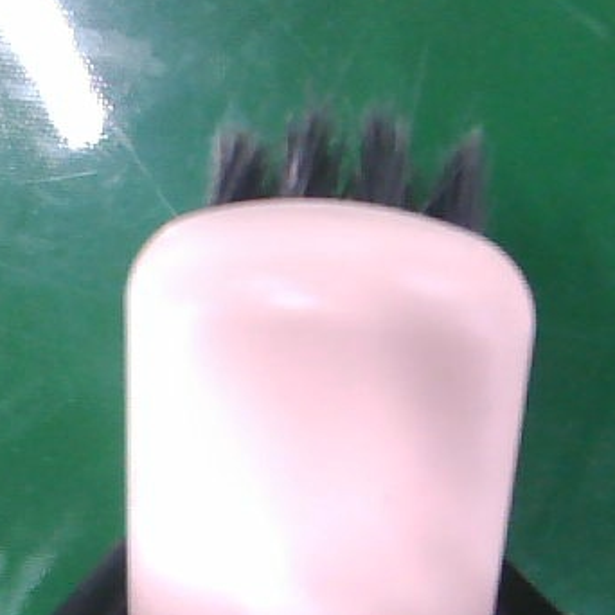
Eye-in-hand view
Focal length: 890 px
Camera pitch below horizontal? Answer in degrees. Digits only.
78
